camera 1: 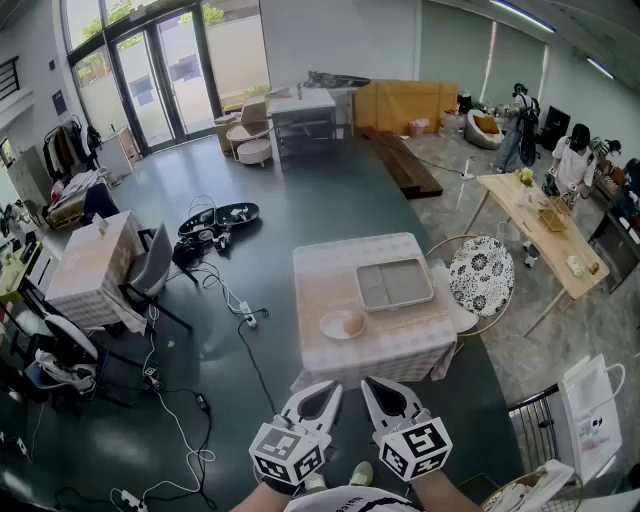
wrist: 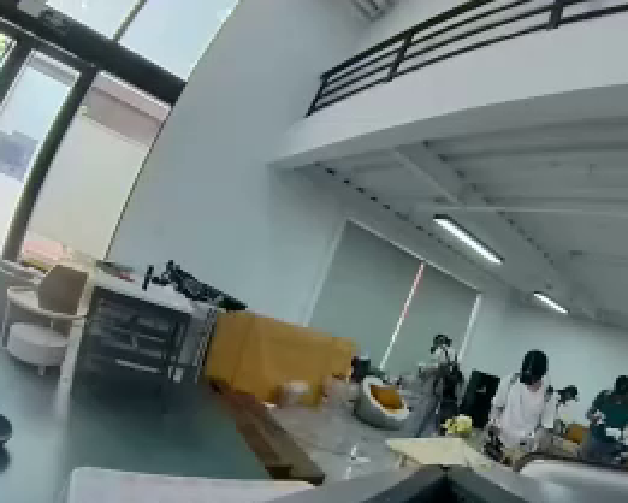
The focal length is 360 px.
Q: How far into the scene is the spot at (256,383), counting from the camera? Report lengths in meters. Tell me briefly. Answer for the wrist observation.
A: Approximately 4.13 metres.
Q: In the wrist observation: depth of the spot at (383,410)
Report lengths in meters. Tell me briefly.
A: Looks like 4.36 metres.
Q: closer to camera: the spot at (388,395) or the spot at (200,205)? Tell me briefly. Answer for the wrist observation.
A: The spot at (200,205) is nearer the lens.
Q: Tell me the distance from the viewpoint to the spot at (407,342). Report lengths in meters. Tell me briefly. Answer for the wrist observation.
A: It's about 5.32 metres away.
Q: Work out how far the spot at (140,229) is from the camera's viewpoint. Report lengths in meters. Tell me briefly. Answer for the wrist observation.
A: Estimated at 3.68 metres.
